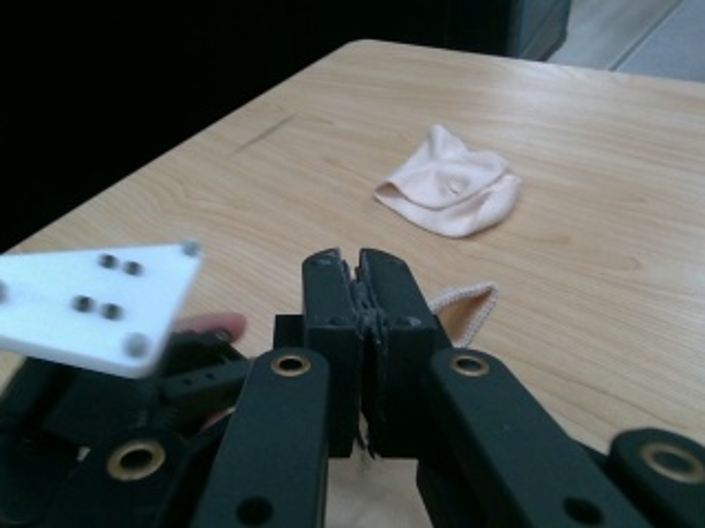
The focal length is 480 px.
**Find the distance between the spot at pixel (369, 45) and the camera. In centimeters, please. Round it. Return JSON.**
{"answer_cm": 62}

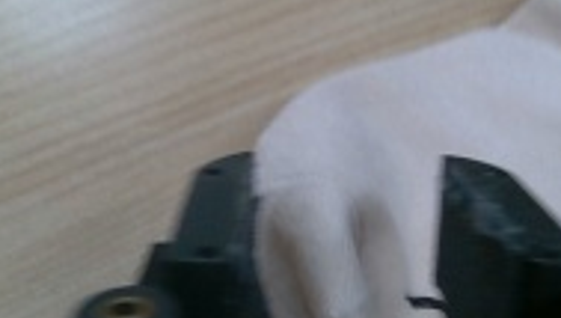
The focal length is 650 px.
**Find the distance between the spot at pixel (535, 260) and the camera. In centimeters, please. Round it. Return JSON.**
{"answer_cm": 7}

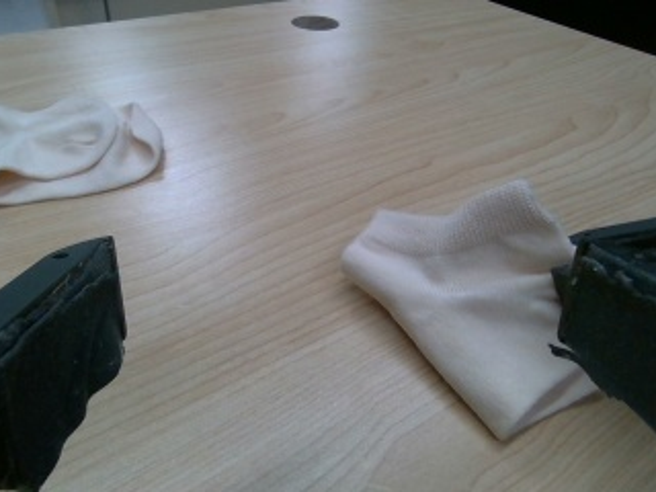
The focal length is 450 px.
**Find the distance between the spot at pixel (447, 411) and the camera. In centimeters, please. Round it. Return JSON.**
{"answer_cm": 15}

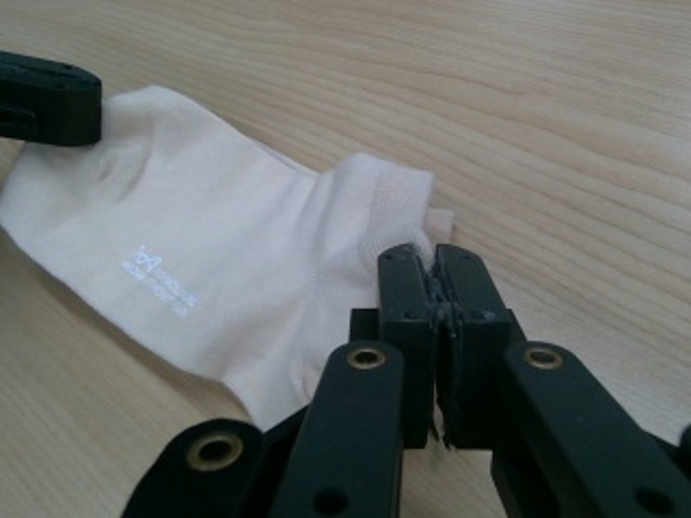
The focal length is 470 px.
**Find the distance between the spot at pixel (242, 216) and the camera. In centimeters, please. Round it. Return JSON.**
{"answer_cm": 18}

